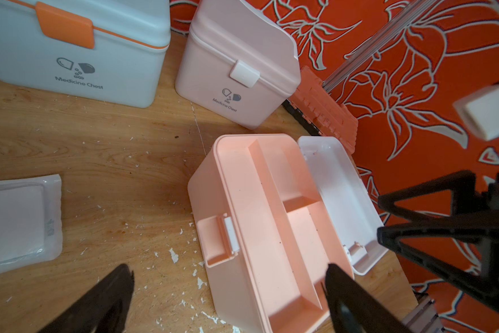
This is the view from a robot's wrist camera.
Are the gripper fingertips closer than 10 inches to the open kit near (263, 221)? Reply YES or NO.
YES

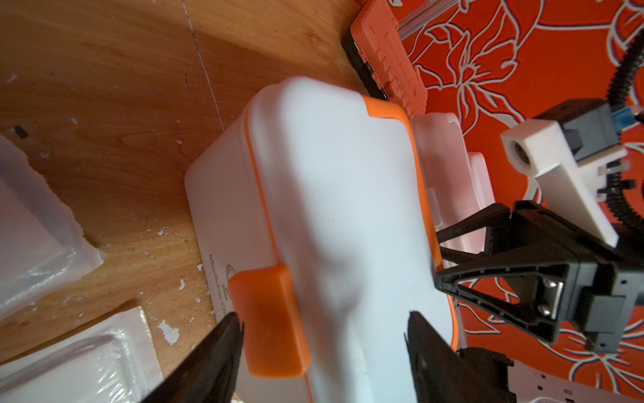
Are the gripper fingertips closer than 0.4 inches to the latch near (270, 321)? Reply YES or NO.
NO

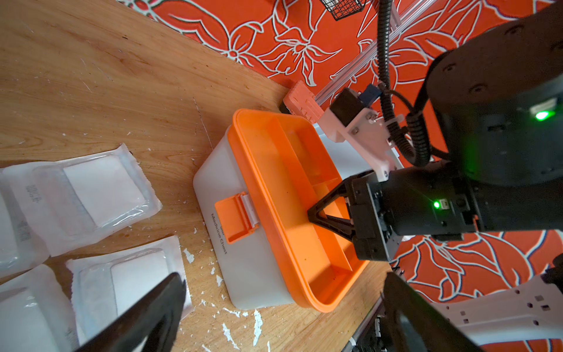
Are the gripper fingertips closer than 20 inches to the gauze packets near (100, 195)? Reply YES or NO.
YES

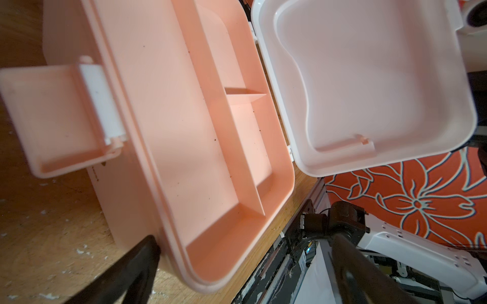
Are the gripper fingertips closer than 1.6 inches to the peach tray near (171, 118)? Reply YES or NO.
NO

